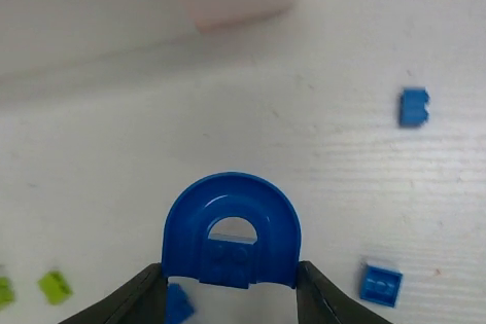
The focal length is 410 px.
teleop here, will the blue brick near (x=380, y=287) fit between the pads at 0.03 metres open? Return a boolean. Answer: True
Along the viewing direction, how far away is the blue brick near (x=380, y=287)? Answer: Roughly 0.18 metres.
